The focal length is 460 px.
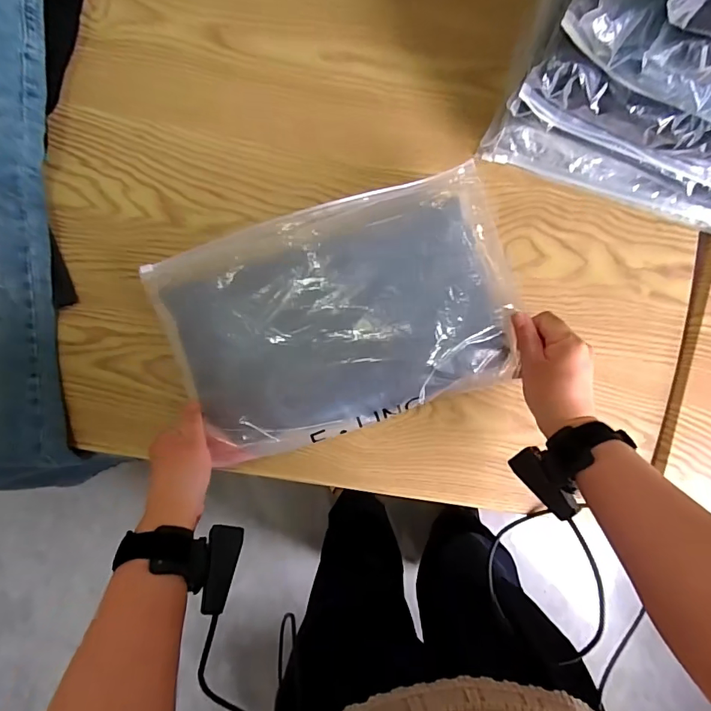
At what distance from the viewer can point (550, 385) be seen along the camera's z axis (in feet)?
1.331

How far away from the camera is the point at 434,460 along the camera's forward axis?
1.644 ft

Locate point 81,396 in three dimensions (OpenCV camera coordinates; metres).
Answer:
(-0.296, 0.044, 0.492)

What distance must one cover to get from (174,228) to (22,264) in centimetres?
15.2

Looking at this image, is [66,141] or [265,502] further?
[265,502]

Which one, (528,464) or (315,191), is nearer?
(528,464)

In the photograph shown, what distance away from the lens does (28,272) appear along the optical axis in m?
0.467

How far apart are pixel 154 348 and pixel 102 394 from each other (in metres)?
0.072

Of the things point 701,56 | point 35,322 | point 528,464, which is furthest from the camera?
point 35,322

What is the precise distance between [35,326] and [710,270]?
733mm

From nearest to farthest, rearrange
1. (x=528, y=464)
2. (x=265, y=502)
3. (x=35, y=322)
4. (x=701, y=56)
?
(x=701, y=56) < (x=528, y=464) < (x=35, y=322) < (x=265, y=502)

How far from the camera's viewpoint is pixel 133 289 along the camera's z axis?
1.625ft

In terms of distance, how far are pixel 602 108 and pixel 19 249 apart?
56.7 cm

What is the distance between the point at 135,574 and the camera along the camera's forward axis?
1.106 feet

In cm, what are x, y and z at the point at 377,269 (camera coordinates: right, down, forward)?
(2.2, -8.4, 44.4)

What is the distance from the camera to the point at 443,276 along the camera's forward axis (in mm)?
441

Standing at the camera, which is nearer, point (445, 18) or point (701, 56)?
point (701, 56)

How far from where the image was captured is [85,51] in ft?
1.619

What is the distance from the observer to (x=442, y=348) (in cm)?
43.2

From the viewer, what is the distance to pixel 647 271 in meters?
0.508

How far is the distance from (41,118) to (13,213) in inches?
3.95

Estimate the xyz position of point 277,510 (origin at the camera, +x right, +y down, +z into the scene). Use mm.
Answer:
(-213, 423, 1243)

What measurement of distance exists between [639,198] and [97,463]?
801 millimetres
